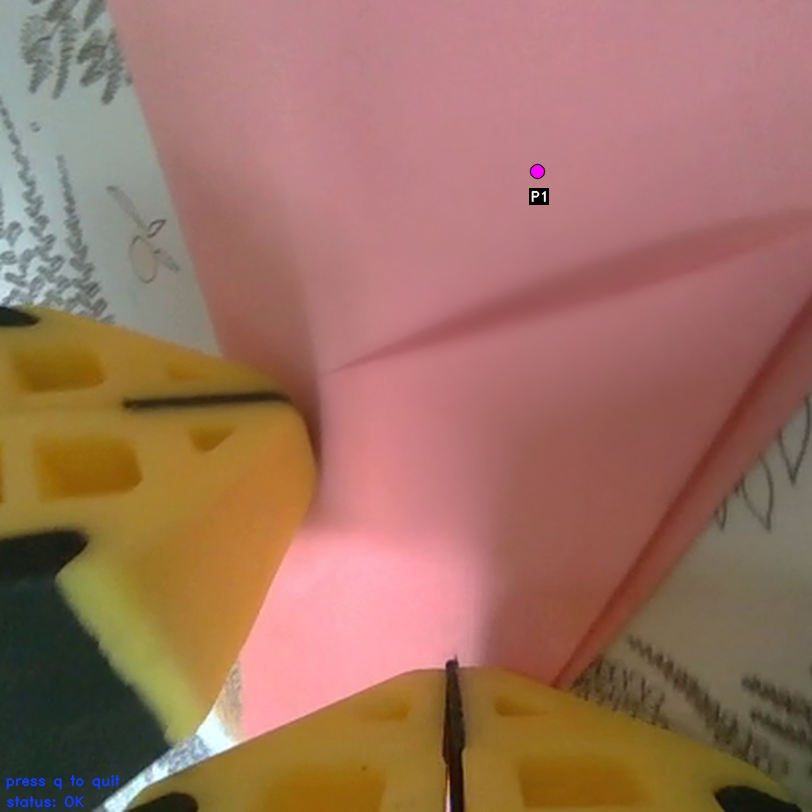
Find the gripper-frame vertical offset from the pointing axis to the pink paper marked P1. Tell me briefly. Approximately 6.1 centimetres up.
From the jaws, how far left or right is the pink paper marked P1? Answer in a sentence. I'd say 0.7 centimetres right.
